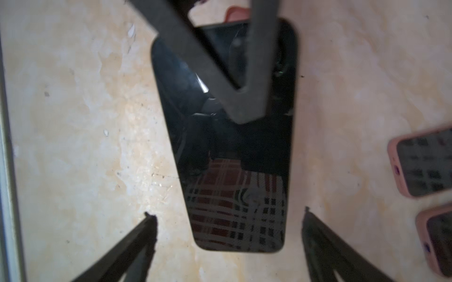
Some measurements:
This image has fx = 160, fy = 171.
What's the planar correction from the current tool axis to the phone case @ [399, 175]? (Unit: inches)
8.6 inches to the right, 1.7 inches down
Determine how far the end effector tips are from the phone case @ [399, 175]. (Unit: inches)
~9.5 inches
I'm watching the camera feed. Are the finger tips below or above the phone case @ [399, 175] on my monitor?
below
